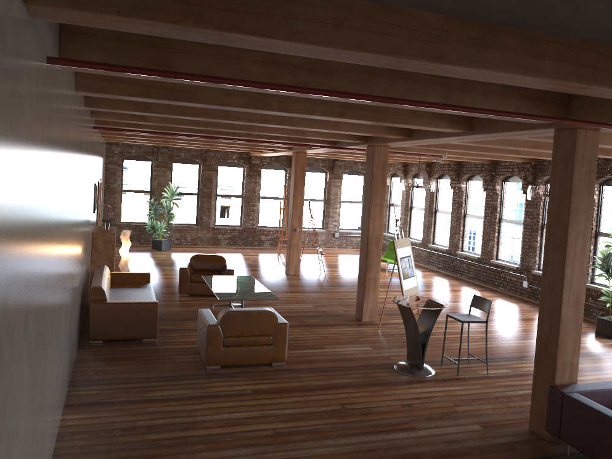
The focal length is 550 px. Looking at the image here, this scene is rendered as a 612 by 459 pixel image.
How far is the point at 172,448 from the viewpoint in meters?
4.87

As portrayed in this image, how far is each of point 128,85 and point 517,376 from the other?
6.00 metres

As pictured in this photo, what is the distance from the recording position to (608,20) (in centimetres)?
290

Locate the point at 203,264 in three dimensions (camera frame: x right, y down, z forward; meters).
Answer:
(-2.10, 0.72, 11.25)

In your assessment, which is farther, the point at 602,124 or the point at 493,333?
the point at 493,333

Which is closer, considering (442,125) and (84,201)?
(442,125)

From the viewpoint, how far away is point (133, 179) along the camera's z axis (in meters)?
17.1

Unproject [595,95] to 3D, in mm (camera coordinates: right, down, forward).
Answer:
(1961, -910, 3669)

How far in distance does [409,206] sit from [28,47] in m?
16.0

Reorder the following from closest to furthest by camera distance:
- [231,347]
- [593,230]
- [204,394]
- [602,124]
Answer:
[602,124]
[204,394]
[231,347]
[593,230]

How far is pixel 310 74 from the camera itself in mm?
4284

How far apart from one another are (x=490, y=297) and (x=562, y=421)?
7.54 m

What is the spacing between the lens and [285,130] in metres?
8.79

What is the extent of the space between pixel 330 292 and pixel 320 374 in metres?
5.02

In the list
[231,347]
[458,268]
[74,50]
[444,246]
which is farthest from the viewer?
[444,246]

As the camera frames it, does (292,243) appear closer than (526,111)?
No

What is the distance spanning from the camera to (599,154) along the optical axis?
9064mm

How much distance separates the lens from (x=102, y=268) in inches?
357

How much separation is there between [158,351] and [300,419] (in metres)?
2.64

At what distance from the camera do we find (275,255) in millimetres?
16876

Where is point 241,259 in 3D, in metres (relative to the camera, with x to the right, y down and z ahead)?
(-1.86, 0.86, 15.73)

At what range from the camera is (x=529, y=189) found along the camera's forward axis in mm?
8993

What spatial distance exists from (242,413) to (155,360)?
1.89 m
